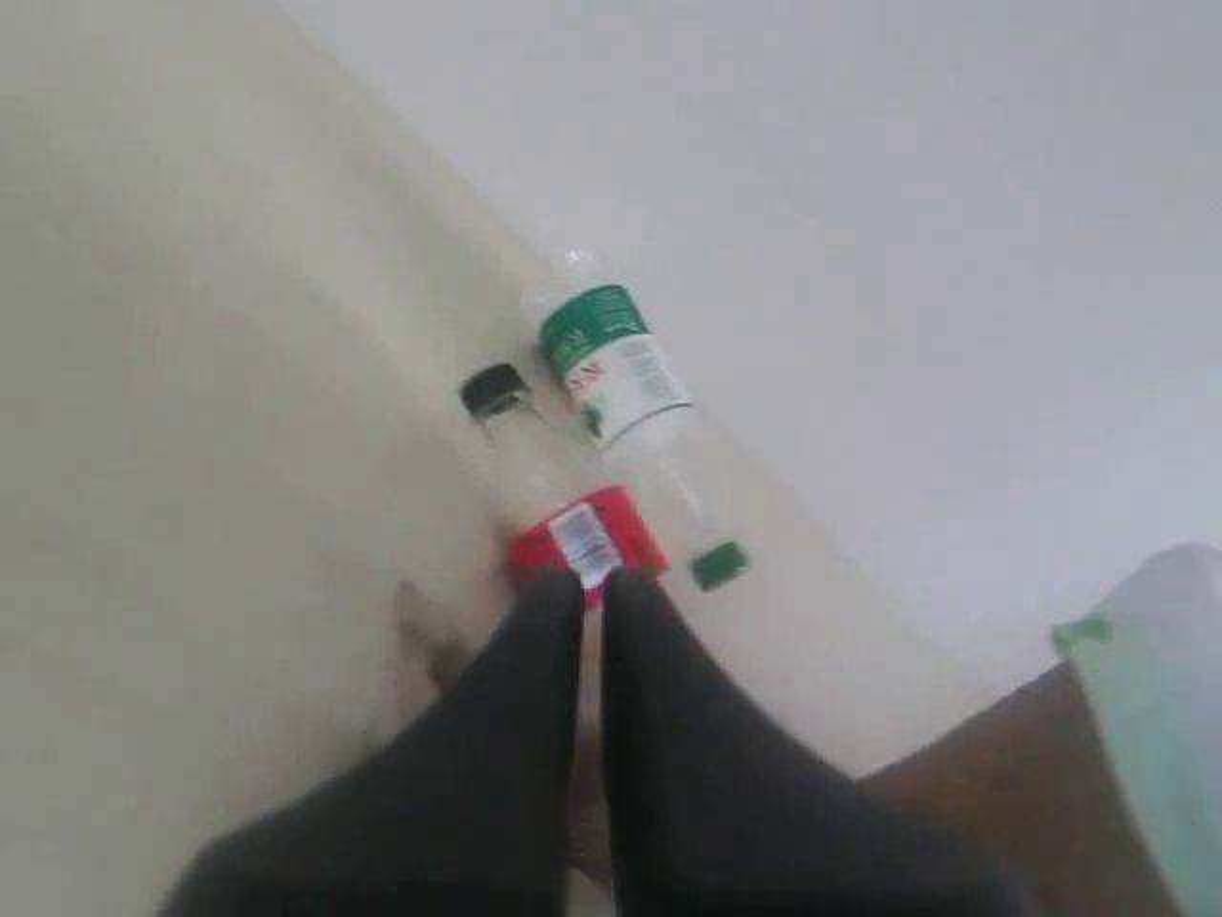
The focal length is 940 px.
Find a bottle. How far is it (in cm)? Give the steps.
Pixel: (634, 405)
Opposite edges: (598, 446), (688, 395)
Span in the image = √((688 - 598)² + (446 - 395)²) = 103 px
True span ≈ 6.3 cm
Depth = focal length · true span / span in the image = 940 · 6.3 / 103 = 57.5 cm
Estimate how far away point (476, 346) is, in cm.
54.3
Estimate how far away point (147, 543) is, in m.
0.307
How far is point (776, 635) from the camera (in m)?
0.610
